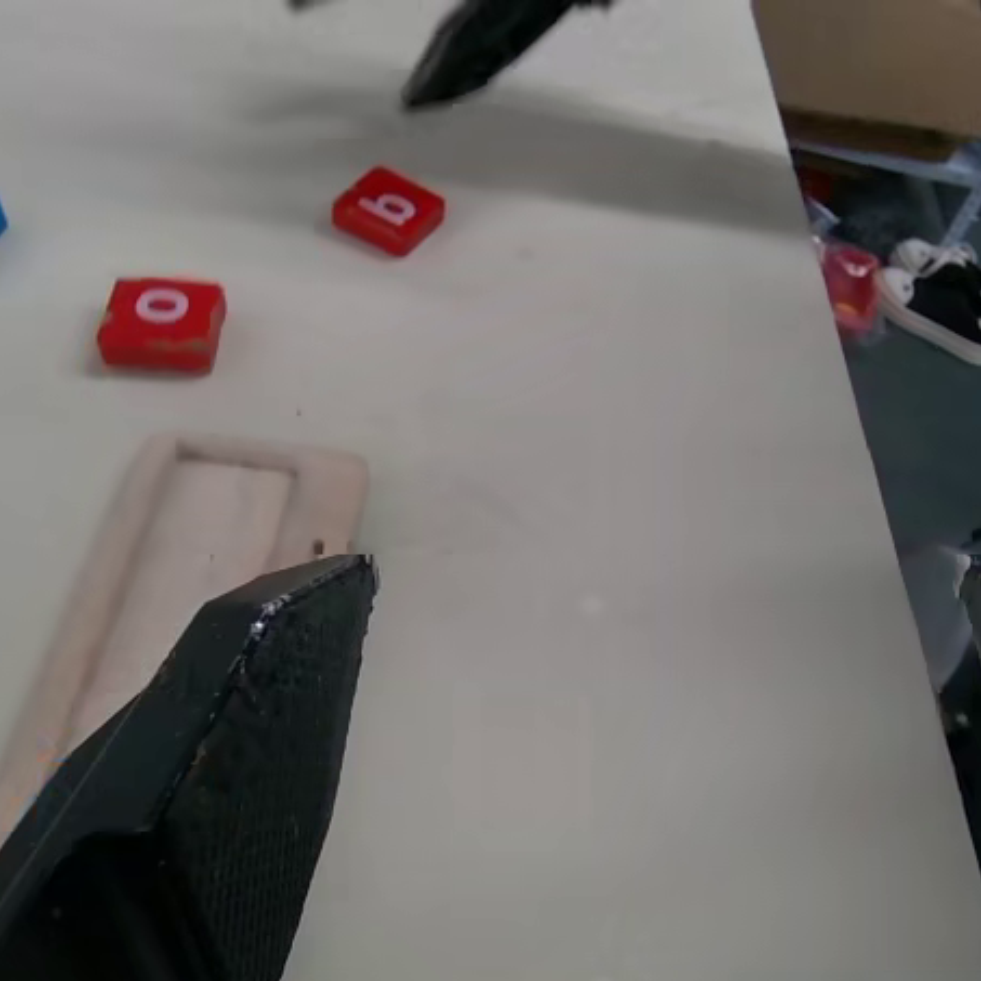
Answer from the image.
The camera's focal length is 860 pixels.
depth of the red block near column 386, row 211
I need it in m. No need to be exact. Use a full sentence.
Seen from the camera, the red block near column 386, row 211 lies at a depth of 0.30 m.

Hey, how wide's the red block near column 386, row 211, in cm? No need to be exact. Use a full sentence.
The estimated width of the red block near column 386, row 211 is 3 cm.

